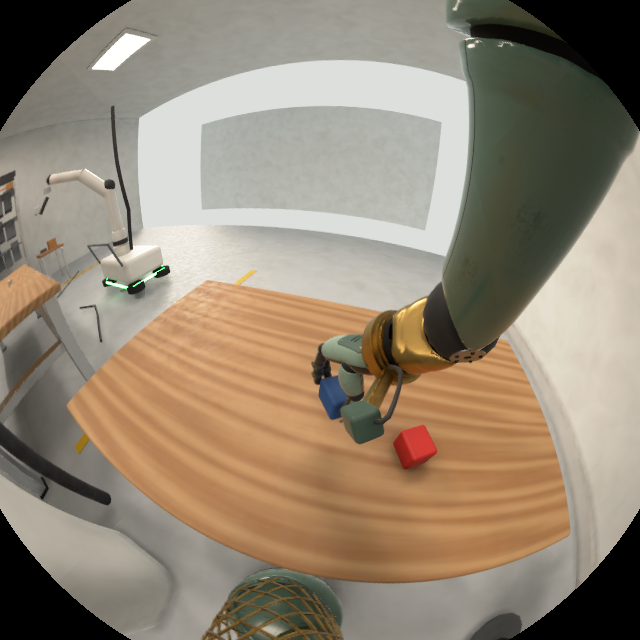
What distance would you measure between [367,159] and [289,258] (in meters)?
5.887

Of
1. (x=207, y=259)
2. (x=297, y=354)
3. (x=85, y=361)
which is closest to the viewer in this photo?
(x=297, y=354)

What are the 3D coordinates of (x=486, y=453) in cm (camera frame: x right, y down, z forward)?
(33.3, 26.7, 30.3)

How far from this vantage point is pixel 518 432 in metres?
0.327

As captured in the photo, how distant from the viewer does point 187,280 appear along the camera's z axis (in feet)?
7.836

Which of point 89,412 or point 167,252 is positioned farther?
point 167,252

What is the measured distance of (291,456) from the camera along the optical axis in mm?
317

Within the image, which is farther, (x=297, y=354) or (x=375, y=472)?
(x=297, y=354)

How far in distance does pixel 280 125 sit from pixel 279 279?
7.607 metres

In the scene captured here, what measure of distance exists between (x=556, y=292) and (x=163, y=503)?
8.848ft

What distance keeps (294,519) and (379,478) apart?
148 mm

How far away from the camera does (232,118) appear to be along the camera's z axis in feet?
19.505

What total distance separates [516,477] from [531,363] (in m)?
2.024

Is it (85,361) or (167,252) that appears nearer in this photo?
(85,361)

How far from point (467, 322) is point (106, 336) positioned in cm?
247.1

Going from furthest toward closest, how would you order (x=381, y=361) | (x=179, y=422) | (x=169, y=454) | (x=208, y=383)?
(x=208, y=383)
(x=179, y=422)
(x=169, y=454)
(x=381, y=361)

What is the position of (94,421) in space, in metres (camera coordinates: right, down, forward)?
(-0.484, 0.218, 0.267)

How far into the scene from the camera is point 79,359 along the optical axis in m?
0.726

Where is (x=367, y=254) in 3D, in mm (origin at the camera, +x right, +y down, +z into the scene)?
(794, -1095, 3580)

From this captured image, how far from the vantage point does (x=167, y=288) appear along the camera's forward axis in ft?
7.231

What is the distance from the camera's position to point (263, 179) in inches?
288.81

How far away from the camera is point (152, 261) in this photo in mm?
2112

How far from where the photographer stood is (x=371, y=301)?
224.5 cm
